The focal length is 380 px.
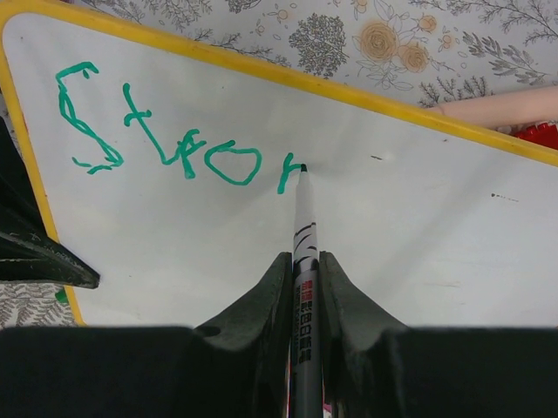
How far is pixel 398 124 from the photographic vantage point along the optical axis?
0.528 ft

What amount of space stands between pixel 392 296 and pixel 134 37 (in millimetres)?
203

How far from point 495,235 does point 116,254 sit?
0.23m

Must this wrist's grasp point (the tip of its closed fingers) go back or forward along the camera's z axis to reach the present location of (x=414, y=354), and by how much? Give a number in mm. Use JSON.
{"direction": "back", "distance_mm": 117}

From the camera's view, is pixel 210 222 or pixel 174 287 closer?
pixel 210 222

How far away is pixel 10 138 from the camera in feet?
0.78

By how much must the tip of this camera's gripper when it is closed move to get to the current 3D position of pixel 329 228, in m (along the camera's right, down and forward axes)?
(0.017, -0.009, 0.061)

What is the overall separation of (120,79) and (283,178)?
0.277 ft

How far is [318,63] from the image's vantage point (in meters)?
0.37

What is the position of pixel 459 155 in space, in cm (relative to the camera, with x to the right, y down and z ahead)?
(8.2, -2.4, 16.5)

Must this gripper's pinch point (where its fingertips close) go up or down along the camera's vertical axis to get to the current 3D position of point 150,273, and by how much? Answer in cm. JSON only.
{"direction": "down", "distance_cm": 2.4}

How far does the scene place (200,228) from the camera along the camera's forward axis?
0.742ft

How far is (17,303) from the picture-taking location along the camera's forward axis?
35.3 cm

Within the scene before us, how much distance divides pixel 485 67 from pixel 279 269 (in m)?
0.38

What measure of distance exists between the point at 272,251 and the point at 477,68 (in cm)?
31.8

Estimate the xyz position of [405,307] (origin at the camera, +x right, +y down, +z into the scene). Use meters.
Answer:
(0.086, 0.067, 0.249)

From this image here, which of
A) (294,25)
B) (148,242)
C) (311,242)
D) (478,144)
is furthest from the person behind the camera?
(294,25)

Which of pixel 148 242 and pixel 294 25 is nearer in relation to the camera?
pixel 148 242

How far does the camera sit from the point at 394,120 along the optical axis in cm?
16.0

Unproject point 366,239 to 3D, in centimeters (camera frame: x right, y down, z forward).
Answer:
(5.0, 1.8, 21.1)

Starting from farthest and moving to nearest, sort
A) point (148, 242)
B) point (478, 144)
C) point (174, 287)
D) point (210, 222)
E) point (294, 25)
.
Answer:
1. point (294, 25)
2. point (174, 287)
3. point (148, 242)
4. point (210, 222)
5. point (478, 144)

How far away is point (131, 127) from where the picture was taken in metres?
0.18

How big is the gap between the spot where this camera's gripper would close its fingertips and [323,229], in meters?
0.06

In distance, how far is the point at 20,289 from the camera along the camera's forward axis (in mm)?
352

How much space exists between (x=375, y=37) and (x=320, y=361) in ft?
1.19

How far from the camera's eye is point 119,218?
0.754 ft

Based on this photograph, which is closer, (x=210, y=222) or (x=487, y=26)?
(x=210, y=222)
